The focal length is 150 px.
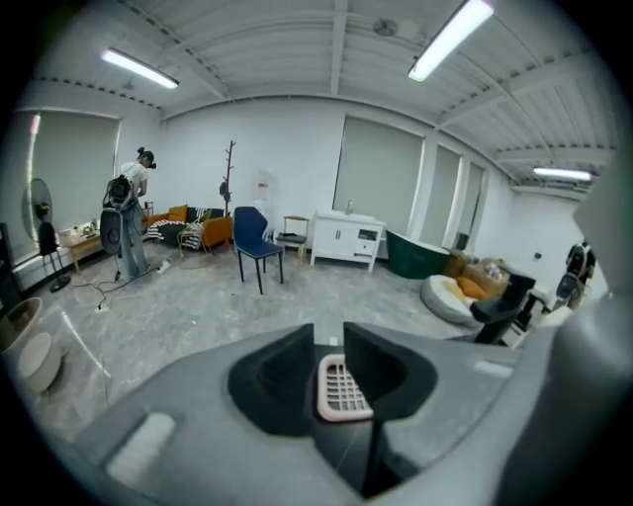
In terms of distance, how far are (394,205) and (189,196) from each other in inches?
157.97

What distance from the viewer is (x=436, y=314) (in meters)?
1.363

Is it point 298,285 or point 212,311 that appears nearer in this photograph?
point 212,311

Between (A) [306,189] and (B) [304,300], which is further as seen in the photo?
(A) [306,189]

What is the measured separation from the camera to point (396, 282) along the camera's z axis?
6.754ft

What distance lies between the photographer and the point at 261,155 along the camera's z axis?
216.7 centimetres

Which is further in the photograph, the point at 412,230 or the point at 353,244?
the point at 412,230

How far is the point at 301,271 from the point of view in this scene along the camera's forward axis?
2.003 m

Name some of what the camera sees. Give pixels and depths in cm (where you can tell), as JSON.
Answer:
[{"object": "soap dish", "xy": [341, 390]}, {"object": "blue chair", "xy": [255, 242], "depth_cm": 161.5}, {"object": "person", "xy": [127, 222]}]

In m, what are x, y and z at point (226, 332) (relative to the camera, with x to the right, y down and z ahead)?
(-0.734, 0.617, 0.925)

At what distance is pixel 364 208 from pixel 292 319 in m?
2.184

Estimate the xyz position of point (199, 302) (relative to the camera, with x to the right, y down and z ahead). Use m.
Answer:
(-1.156, 0.486, 1.114)

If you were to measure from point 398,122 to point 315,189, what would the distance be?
1981 millimetres

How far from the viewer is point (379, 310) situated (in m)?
1.423

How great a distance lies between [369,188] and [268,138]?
1.937 m

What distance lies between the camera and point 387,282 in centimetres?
201.7

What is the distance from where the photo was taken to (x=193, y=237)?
74.24 inches

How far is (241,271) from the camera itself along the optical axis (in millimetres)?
1531
